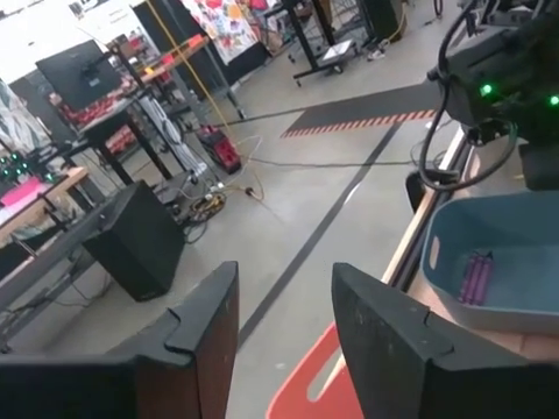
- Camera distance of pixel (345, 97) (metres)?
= 3.52
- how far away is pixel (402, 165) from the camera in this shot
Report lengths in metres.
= 2.28
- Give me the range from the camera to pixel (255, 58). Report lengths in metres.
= 5.72
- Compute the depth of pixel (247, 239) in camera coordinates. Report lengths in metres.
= 2.42
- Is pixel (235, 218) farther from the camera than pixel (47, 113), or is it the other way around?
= pixel (47, 113)
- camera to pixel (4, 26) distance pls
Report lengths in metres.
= 3.73
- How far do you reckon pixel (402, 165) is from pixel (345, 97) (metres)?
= 1.47
